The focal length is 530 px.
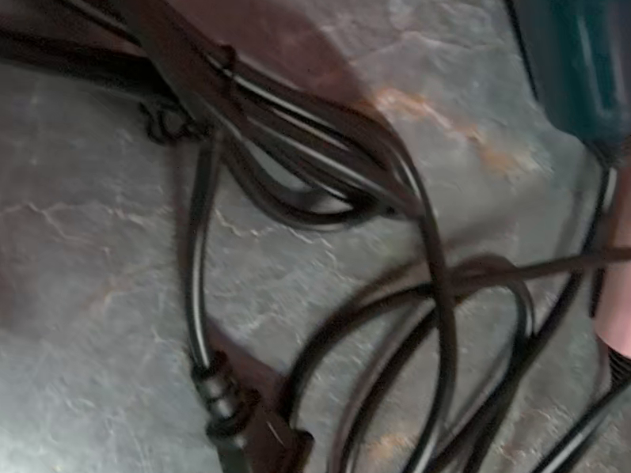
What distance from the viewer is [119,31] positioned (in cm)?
10.3

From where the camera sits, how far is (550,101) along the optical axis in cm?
18.6

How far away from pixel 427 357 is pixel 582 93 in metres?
0.091

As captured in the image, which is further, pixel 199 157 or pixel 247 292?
pixel 247 292

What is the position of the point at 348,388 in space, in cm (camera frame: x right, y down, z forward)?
(0.8, 4.6, 18.3)

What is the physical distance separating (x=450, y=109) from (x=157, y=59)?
0.110 meters

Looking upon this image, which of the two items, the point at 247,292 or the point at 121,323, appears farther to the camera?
the point at 247,292

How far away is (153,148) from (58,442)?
72 mm

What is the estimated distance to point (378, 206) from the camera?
0.156 meters

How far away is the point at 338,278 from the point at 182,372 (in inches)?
2.11

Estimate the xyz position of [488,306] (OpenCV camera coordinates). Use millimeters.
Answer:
(59, 23, 218)

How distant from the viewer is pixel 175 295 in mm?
132

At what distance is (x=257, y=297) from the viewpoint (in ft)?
0.490

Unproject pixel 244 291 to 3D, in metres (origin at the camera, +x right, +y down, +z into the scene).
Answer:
(-0.021, 0.014, 0.146)

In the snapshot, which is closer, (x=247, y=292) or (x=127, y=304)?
(x=127, y=304)

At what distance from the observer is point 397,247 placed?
179 mm

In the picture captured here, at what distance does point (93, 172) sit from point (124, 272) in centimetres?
2.5

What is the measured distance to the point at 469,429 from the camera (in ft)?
0.741

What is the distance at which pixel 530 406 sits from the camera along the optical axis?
0.257 m

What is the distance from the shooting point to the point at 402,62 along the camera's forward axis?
159 millimetres

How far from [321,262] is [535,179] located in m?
0.094
